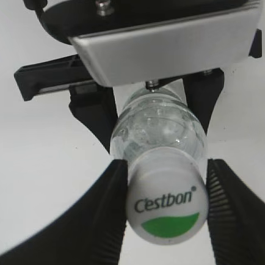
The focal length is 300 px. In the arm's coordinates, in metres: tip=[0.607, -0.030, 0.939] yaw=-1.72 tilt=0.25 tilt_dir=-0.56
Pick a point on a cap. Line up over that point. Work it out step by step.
Cap: pixel (165, 204)
Spot straight below the gripper: (168, 182)
Error right in the image: about -0.003 m
Error up in the image: about 0.002 m
Image right, in the arm's axes = (cos(yaw), sin(yaw)) = (cos(-1.72), sin(-1.72)) = (-0.149, -0.989)
Image up, in the arm's axes = (-sin(yaw), cos(yaw)) = (0.989, -0.149)
Move = error right * image right + error up * image up = -0.003 * (-0.149, -0.989) + 0.002 * (0.989, -0.149) = (0.002, 0.003) m
New position = tip + move = (0.607, -0.030) + (0.002, 0.003) = (0.609, -0.027) m
Distance to move = sqrt(0.002^2 + 0.003^2) = 0.004 m
Already lined up (within 0.02 m)? 0.004 < 0.02, so yes
